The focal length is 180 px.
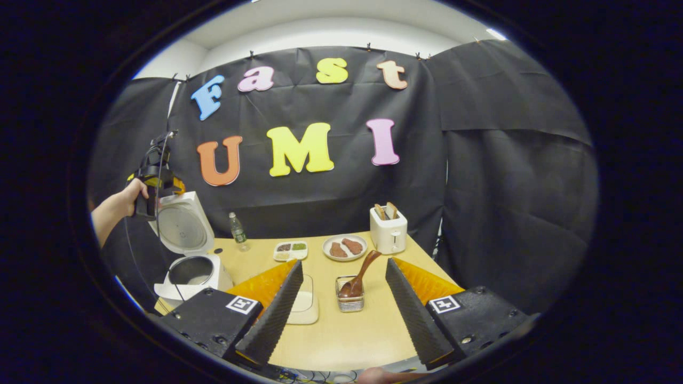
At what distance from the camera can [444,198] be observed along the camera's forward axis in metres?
1.035

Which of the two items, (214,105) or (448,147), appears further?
(448,147)

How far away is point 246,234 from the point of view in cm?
90.9

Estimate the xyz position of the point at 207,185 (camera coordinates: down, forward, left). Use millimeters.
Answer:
(-69, 793, 817)

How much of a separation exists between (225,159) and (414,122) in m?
1.199

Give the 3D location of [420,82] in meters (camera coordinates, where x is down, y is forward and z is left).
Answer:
(-0.935, 0.884, -0.566)

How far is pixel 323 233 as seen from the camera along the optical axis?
989 millimetres

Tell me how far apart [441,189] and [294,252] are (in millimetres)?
1006

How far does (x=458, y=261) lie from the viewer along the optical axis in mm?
892

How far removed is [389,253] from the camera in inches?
26.33

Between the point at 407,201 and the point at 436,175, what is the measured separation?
0.953ft

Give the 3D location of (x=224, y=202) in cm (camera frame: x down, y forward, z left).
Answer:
(4.4, 84.7, 70.7)

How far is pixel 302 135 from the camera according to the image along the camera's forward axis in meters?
0.895

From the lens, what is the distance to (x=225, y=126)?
0.757m

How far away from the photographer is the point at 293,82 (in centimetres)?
79.6

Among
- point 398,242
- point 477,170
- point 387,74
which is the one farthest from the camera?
point 387,74

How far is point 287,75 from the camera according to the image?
77.2cm

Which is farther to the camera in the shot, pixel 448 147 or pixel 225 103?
pixel 448 147

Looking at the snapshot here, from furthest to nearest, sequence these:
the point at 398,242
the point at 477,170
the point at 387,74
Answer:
the point at 387,74
the point at 477,170
the point at 398,242

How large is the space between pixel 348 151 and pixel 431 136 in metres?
0.585

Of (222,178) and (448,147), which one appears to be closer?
(222,178)

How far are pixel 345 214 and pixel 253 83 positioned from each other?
44.00 inches

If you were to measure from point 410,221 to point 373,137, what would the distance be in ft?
2.142
